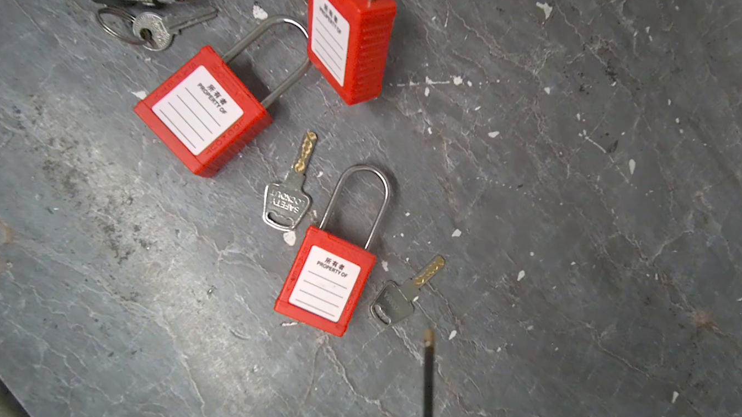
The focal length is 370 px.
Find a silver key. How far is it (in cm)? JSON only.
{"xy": [288, 201], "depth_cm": 20.5}
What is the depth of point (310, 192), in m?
0.209
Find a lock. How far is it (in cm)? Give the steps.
Pixel: (332, 268)
Opposite edges: (307, 231), (376, 261)
Size in the image = √((376 − 307)² + (261 − 231)²) = 75 px
Physical size ≈ 3.8 cm
Distance from the camera = focal length × physical size ÷ size in the image = 370 × 3.8 ÷ 75 = 18.7 cm
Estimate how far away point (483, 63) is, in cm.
22.6
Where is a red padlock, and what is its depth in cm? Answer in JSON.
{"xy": [350, 6], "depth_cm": 14.9}
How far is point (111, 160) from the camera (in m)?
0.187
